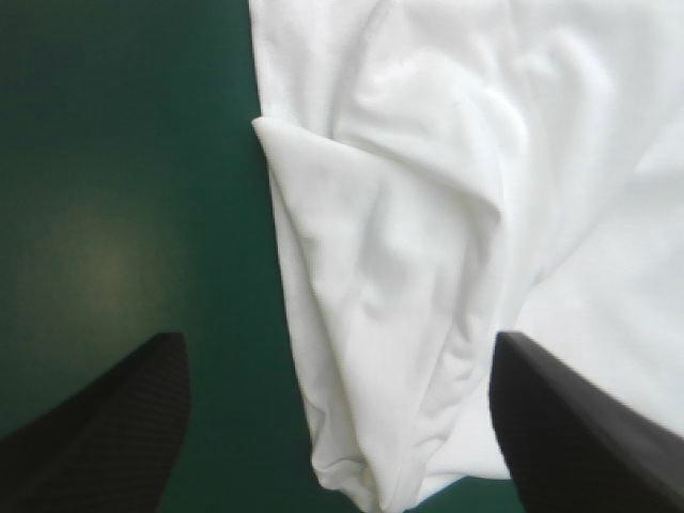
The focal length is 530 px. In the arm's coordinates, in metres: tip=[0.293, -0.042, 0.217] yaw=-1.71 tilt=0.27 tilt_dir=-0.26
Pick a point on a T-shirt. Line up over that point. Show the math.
T-shirt: at (428, 245)
Where the gripper would land: (332, 273)
Error right in the picture ≈ 0.046 m
Error up in the picture ≈ 0.010 m
Picture right, in the arm's axes = (cos(yaw), sin(yaw)) = (cos(-1.71), sin(-1.71)) = (-0.139, -0.990)
Picture up, in the arm's axes = (-sin(yaw), cos(yaw)) = (0.990, -0.139)
Move = error right · picture right + error up · picture up = 0.046 · (-0.139, -0.990) + 0.010 · (0.990, -0.139) = (0.004, -0.047) m
Goal = tip + move = (0.293, -0.042) + (0.004, -0.047) = (0.297, -0.089) m
Length of the move = √(0.004² + (-0.047)²) = 0.047 m
Lined up before moving (within 0.02 m)? 0.047 ≥ 0.02, so no
